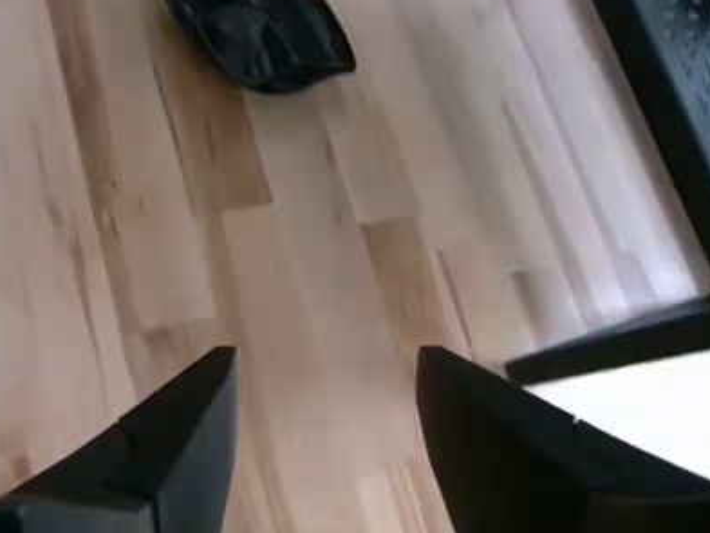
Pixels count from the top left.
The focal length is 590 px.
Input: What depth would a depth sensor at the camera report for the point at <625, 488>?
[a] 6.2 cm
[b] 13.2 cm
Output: [a]
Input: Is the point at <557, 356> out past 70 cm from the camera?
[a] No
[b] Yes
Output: [a]
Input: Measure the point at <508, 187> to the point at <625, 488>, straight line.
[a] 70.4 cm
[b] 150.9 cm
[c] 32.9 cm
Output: [c]
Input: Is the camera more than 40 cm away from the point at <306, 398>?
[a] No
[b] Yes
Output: [a]
